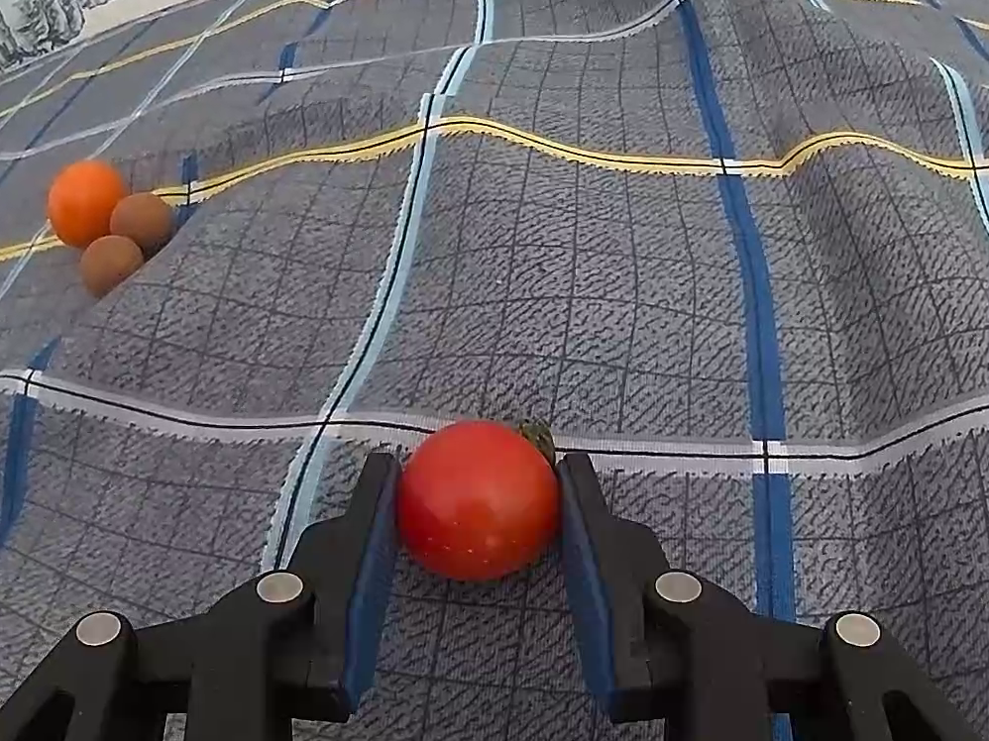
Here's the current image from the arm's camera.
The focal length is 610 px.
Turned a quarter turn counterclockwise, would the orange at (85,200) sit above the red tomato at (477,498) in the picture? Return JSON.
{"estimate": "no"}

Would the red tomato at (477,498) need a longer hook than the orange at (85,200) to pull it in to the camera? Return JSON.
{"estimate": "no"}

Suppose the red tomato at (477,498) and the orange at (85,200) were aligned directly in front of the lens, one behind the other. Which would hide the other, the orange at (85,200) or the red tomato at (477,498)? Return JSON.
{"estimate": "the red tomato"}

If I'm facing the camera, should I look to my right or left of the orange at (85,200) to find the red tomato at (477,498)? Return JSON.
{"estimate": "left"}

